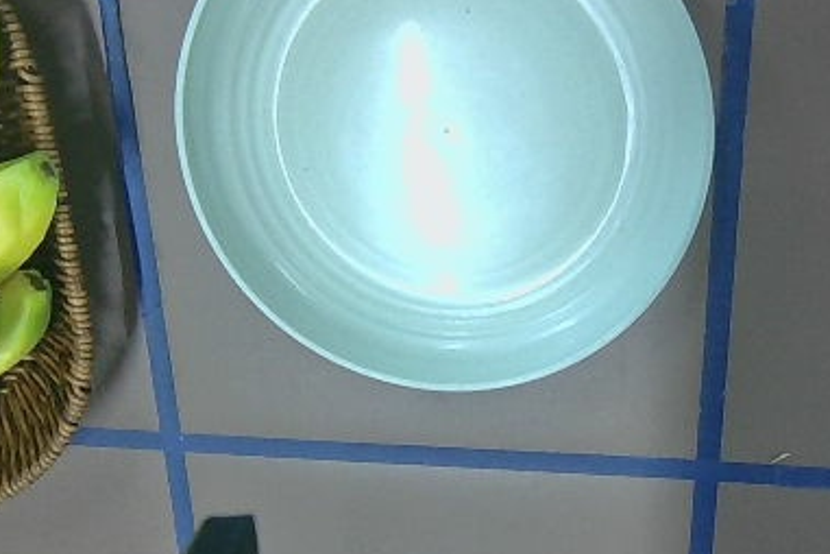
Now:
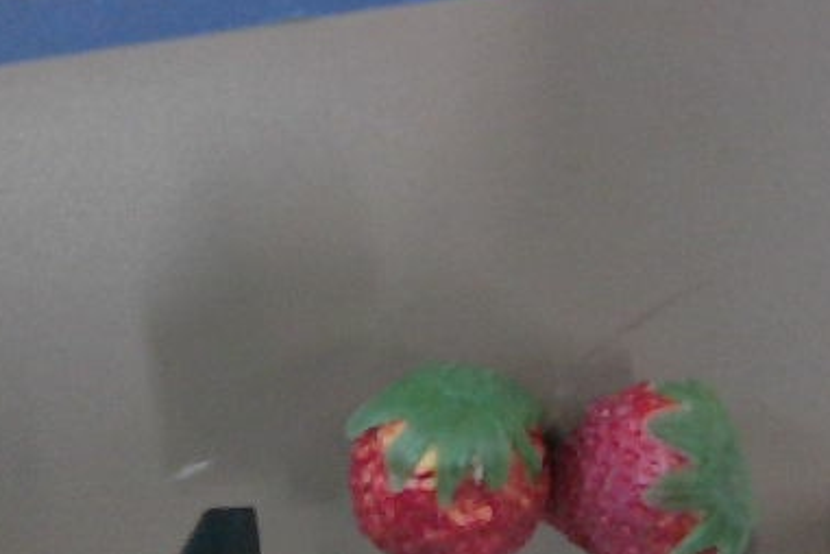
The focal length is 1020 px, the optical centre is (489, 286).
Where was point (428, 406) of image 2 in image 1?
out of view
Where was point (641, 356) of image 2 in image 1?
out of view
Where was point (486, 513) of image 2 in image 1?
out of view
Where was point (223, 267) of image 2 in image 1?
out of view
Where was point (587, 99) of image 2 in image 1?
out of view
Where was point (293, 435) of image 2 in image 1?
out of view
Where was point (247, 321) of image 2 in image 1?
out of view
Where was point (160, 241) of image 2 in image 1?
out of view
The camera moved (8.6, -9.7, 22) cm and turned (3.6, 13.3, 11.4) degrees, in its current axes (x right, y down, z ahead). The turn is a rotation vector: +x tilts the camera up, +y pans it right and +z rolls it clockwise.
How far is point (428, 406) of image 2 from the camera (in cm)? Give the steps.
Same point in image 1: out of view, so can't triangulate
Estimated depth ≈ 15.1 cm
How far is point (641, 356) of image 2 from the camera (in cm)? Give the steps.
Same point in image 1: out of view, so can't triangulate
Estimated depth ≈ 17.4 cm
